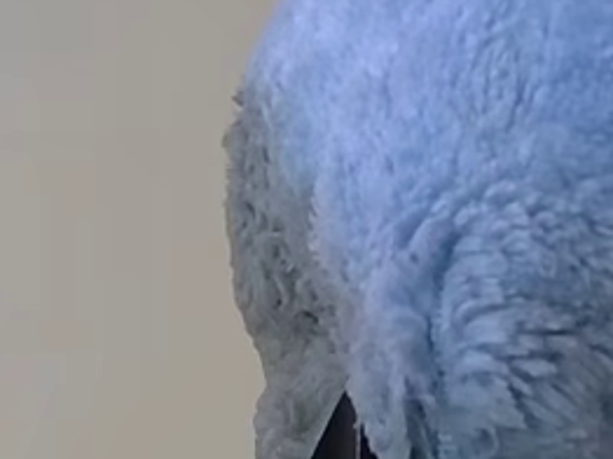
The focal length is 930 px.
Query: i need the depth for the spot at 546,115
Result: 8.2 centimetres
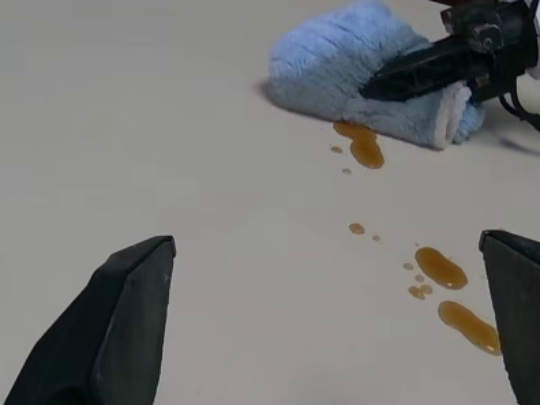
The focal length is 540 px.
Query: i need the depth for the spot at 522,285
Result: 10.1 centimetres
